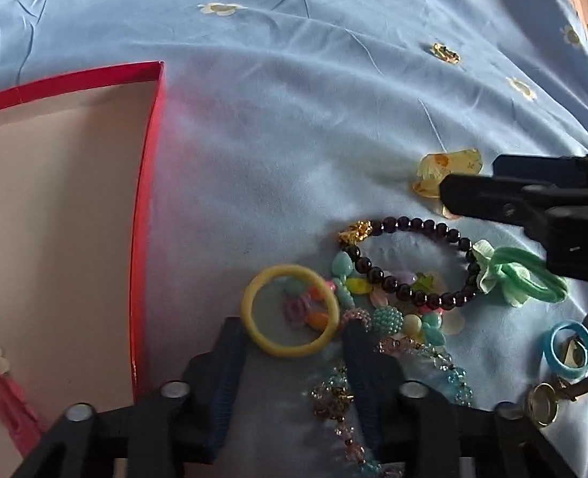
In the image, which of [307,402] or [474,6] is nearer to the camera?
[307,402]

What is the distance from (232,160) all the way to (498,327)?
164mm

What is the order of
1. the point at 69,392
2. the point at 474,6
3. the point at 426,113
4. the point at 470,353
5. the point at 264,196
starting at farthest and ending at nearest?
1. the point at 474,6
2. the point at 426,113
3. the point at 264,196
4. the point at 470,353
5. the point at 69,392

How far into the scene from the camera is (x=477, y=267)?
0.505 ft

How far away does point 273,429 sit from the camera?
0.108 m

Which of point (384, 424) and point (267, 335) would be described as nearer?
point (384, 424)

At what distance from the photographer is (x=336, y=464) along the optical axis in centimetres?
10.2

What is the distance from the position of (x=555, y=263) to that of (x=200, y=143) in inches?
7.13

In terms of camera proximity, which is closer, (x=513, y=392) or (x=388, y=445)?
(x=388, y=445)

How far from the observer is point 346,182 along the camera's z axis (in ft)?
0.569

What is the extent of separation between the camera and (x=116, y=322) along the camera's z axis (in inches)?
4.72

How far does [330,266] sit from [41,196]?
6.36 inches

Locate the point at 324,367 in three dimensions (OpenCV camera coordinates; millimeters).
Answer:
(12, 50, 123)

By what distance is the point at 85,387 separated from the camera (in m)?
0.103

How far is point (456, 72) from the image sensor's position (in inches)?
9.33

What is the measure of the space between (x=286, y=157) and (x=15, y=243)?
0.157m

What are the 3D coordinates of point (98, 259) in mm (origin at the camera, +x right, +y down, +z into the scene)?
(-90, 9, 133)

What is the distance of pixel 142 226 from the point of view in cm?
13.1

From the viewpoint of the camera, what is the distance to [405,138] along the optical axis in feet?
0.639

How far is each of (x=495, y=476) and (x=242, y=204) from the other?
0.148 meters

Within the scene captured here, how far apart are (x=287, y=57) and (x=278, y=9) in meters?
0.111

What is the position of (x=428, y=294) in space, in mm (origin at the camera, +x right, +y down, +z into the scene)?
(63, 26, 143)

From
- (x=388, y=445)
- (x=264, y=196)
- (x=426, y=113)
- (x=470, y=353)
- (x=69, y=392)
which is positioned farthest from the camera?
(x=426, y=113)
